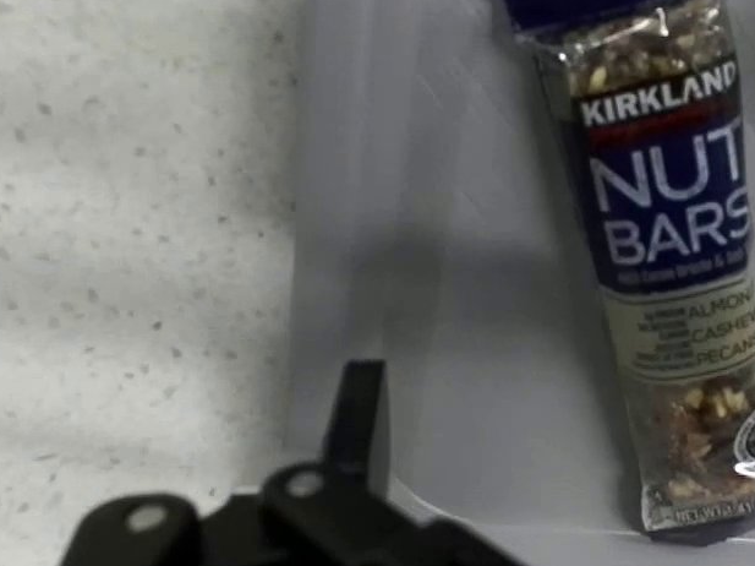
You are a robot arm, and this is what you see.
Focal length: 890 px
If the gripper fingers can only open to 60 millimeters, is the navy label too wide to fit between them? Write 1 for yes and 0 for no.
0
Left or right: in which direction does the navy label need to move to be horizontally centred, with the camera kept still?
left
